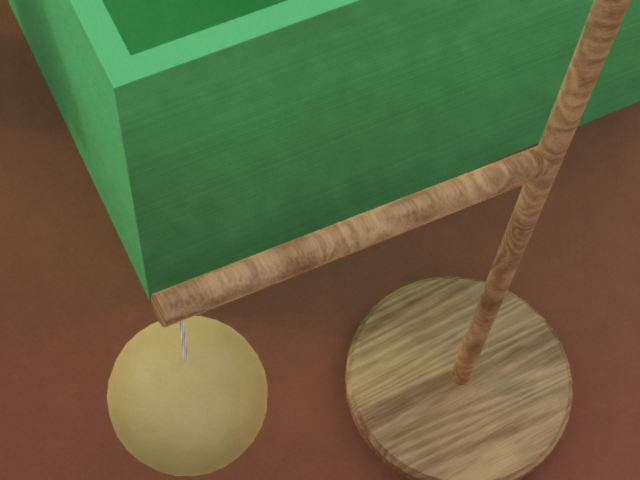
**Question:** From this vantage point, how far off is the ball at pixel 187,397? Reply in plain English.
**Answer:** About 470 millimeters from the camera.

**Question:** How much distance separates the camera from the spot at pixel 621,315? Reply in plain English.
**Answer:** The camera is 740 millimeters from the spot at pixel 621,315.

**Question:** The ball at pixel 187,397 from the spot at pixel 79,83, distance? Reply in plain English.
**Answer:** I'd say 237 millimeters.

